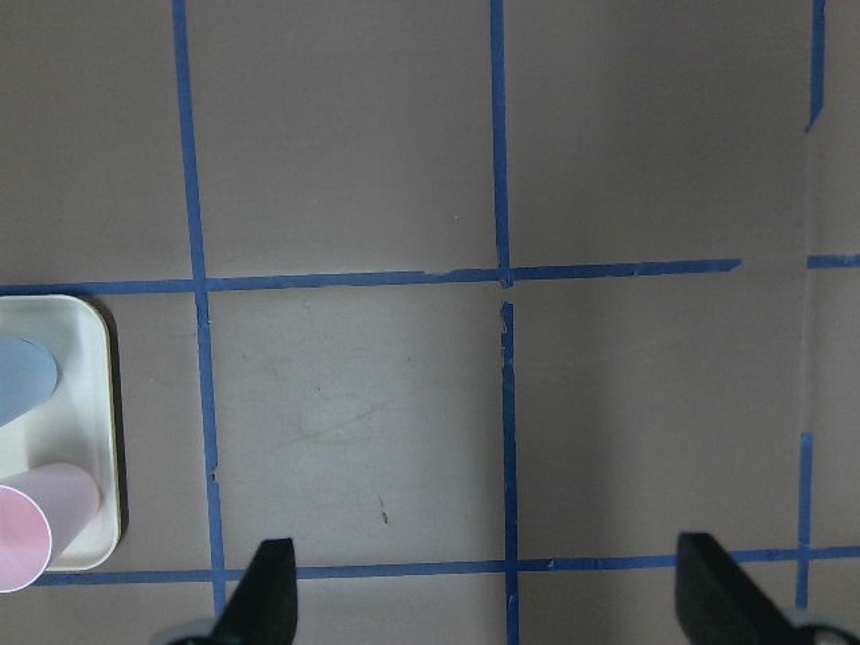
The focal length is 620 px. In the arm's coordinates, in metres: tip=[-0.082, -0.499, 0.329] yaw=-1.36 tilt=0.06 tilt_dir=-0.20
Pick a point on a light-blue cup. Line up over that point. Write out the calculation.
Light-blue cup: at (28, 366)
Going straight down, the gripper lands at: (442, 373)
Error right in the image: about -0.306 m
Error up in the image: about 0.018 m
Image right, in the arm's axes = (cos(yaw), sin(yaw)) = (cos(-1.36), sin(-1.36)) = (0.209, -0.978)
Image up, in the arm's axes = (-sin(yaw), cos(yaw)) = (0.978, 0.209)
Move = error right * image right + error up * image up = -0.306 * (0.209, -0.978) + 0.018 * (0.978, 0.209) = (-0.046, 0.303) m
New position = tip + move = (-0.082, -0.499) + (-0.046, 0.303) = (-0.128, -0.196) m
Distance to move = sqrt((-0.046)^2 + 0.303^2) = 0.306 m
Lined up before moving (within 0.02 m)? 0.306 >= 0.02, so no
